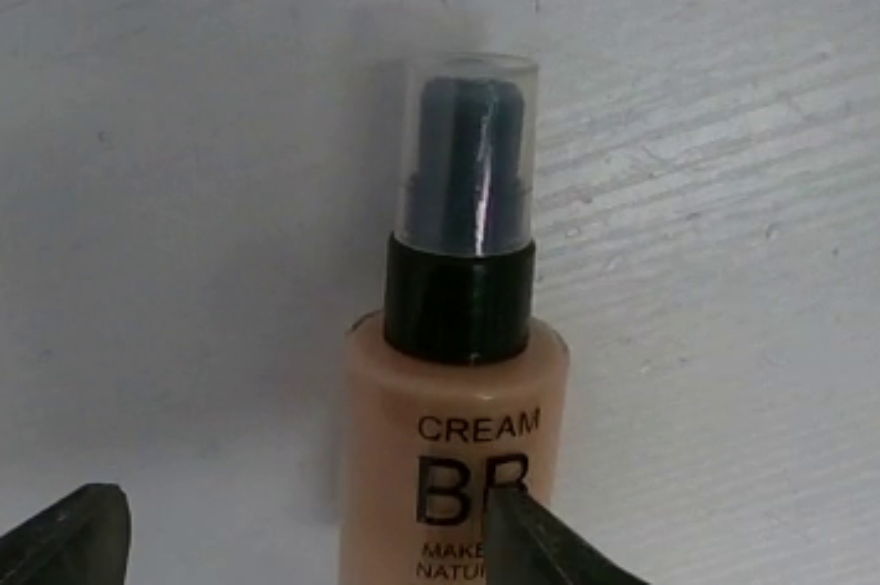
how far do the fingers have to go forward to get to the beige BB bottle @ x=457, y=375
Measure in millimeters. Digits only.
13

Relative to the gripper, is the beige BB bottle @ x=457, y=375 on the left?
No

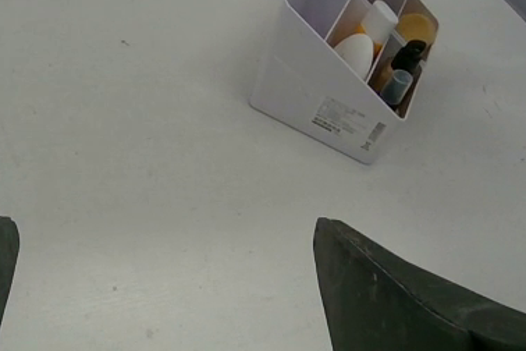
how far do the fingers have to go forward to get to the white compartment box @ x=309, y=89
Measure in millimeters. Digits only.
308

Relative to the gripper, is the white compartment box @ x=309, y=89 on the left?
No

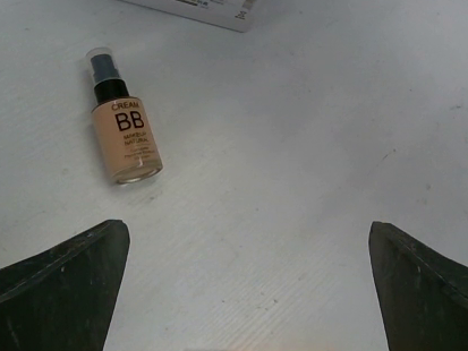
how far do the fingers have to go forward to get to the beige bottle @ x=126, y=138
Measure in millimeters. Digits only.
127

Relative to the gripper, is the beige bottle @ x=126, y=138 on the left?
Yes

